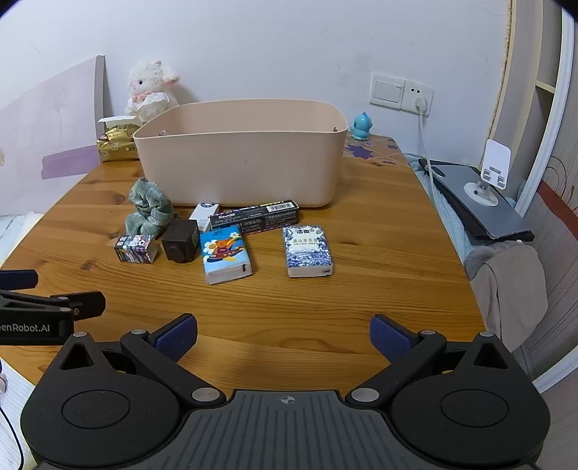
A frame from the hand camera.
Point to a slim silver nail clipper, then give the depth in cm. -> not in frame
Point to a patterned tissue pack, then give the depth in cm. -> [307, 251], 28.8 cm
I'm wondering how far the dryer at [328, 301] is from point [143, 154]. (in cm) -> can't see any dryer
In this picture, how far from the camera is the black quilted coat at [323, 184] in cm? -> not found
